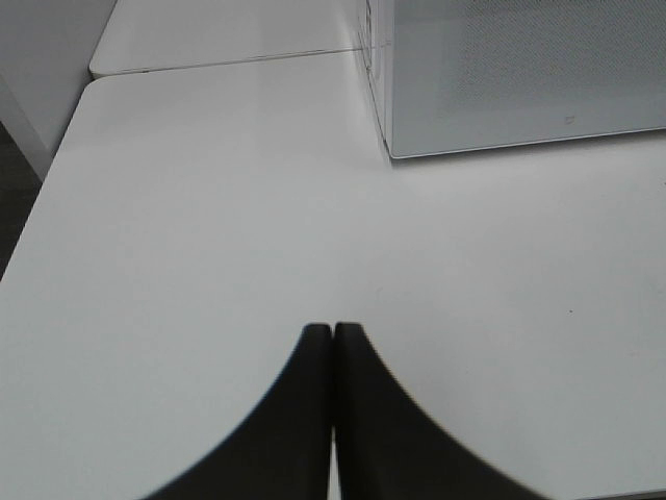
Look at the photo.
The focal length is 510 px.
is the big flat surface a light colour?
yes, it's whitish grey
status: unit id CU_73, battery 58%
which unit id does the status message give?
the unit id is CU_73.
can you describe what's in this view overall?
there's a mostly bare, pale surface with a grey panel or box standing near the top right. dark, pointed gripper fingers come in from the bottom middle, and a thin dark line runs across the surface near the top left.
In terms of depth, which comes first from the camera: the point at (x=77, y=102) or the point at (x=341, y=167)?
point at (x=341, y=167)
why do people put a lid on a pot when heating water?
it keeps the heat in so the water boils faster.
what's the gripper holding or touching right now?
it doesn't look like it's holding anything.
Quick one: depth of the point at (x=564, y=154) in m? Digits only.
0.514
